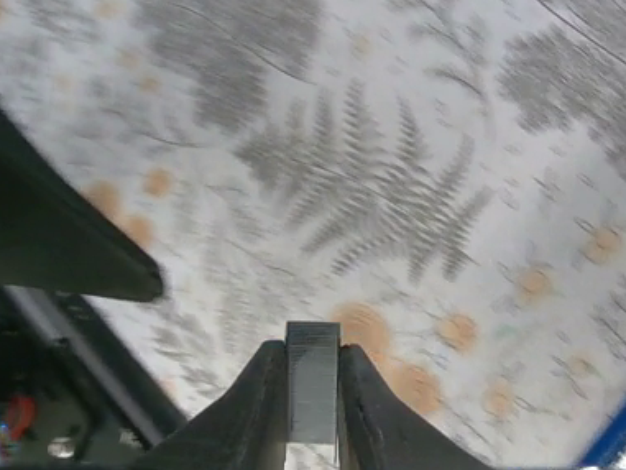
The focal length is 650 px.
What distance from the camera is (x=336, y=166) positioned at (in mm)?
356

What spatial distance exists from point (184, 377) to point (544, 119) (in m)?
0.256

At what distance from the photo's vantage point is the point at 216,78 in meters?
0.405

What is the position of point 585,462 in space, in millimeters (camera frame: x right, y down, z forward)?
(120, 100, 275)

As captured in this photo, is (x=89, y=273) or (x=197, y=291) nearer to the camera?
(x=89, y=273)

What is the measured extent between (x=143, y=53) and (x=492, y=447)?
33.0 cm

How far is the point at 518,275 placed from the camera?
0.989 feet

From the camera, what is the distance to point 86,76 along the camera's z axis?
0.468 m

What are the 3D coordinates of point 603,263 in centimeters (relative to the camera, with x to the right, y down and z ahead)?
(12.9, 1.3, 28.3)

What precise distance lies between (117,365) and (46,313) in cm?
8.2

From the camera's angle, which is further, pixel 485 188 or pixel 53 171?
pixel 485 188

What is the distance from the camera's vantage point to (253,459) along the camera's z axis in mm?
79

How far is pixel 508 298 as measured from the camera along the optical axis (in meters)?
0.303

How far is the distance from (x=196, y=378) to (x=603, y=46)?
28.6 cm

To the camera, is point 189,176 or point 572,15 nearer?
point 572,15

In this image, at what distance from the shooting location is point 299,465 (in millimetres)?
353

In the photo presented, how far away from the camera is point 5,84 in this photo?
1.698 ft

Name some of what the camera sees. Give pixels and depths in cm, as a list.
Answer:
- short silvery staple strip (313, 388): 15.2 cm
